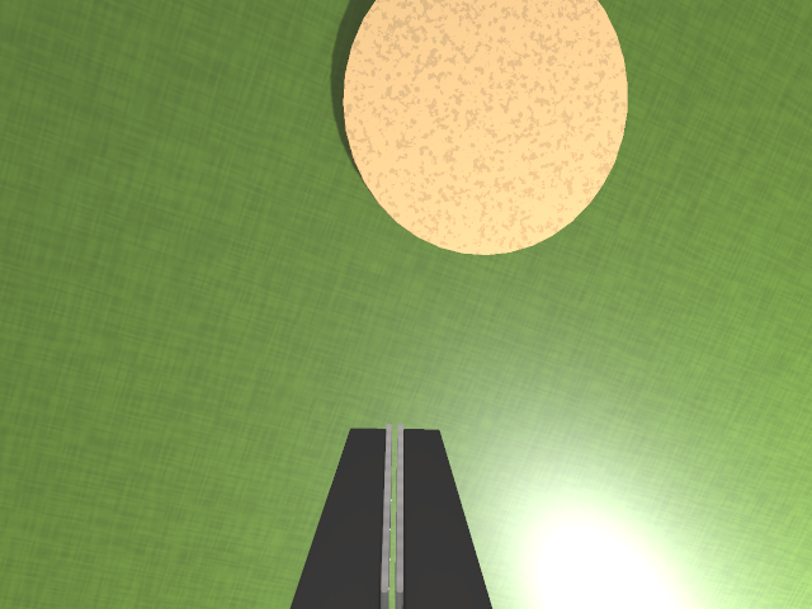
Tell me how far the end effector's fingertips are from the coaster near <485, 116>. Tell me briefly.
5.0 inches away.
Tell me how far the end effector's fingertips are from point <596, 6>. Tell me briefly.
6.6 inches away.
Tell me how far the end effector's fingertips are from point <217, 341>. Tell me briefly.
4.2 inches away.
Tell me how far the end effector's fingertips are from point <646, 401>. Tell me briefly.
6.3 inches away.
